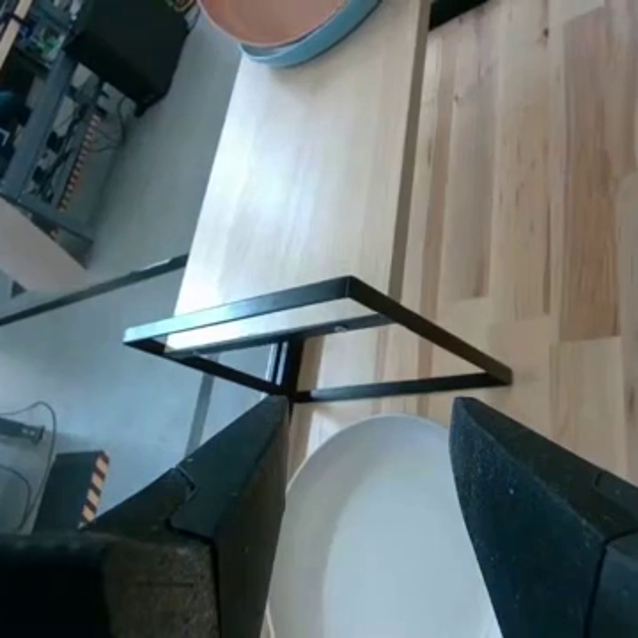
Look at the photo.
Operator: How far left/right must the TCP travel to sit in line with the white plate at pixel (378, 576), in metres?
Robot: Approximately 0.027 metres right.
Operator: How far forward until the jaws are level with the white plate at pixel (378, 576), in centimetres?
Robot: About 21.9 centimetres.
